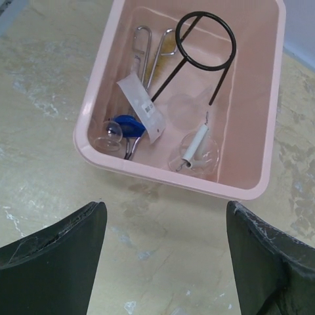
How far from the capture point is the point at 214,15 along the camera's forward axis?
355 millimetres

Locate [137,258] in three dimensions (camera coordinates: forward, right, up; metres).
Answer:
(0.400, -0.027, -0.142)

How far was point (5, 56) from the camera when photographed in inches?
16.34

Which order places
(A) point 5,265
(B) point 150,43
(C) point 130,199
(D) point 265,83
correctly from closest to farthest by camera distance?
(A) point 5,265 < (D) point 265,83 < (C) point 130,199 < (B) point 150,43

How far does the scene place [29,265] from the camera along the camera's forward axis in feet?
0.245

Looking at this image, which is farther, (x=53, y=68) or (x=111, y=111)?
(x=53, y=68)

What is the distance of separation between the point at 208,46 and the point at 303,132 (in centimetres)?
23.7

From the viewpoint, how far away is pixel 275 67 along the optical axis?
342mm

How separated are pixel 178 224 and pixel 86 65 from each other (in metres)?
0.280

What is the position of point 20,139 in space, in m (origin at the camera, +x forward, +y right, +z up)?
(0.397, -0.185, 0.023)

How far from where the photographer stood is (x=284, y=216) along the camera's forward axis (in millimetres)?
466

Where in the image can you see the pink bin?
(265,132)

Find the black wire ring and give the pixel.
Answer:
(206, 67)

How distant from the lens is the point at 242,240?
0.109 metres

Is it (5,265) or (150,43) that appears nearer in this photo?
(5,265)

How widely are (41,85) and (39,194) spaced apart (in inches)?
6.13

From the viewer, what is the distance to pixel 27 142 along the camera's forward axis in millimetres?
398

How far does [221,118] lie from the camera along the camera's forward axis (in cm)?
46.5

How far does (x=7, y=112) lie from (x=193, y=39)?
30.8 centimetres
